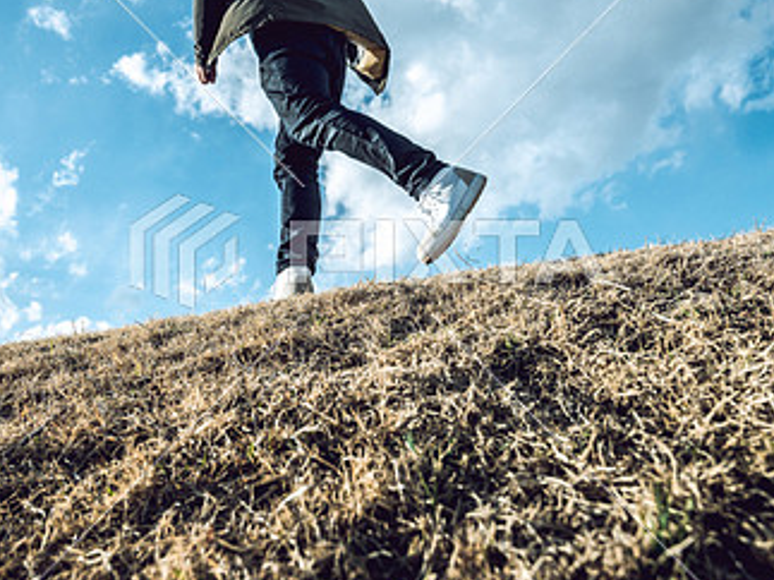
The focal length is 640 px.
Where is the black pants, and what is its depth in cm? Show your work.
Location: (322, 130)
Edge pixels: (298, 25), (315, 269)
Span in pixels = √((315 − 298)² + (269 − 25)²) = 245 px
Actual span ≈ 76.0 cm
Depth = focal length × actual span ÷ span in pixels = 640 × 76.0 ÷ 245 = 198.5 cm
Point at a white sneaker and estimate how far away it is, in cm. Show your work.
Location: (446, 209)
Edge pixels: (422, 262), (466, 171)
Span in pixels = √((466 − 422)² + (262 − 171)²) = 101 px
Actual span ≈ 26.7 cm
Depth = focal length × actual span ÷ span in pixels = 640 × 26.7 ÷ 101 = 169.2 cm
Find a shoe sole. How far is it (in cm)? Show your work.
Location: (456, 221)
Edge pixels: (425, 264), (485, 176)
Span in pixels = √((485 − 425)² + (264 − 176)²) = 107 px
Actual span ≈ 28.9 cm
Depth = focal length × actual span ÷ span in pixels = 640 × 28.9 ÷ 107 = 172.9 cm
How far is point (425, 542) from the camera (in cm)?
93.3
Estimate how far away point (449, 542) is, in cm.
92.7
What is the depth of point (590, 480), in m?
0.978
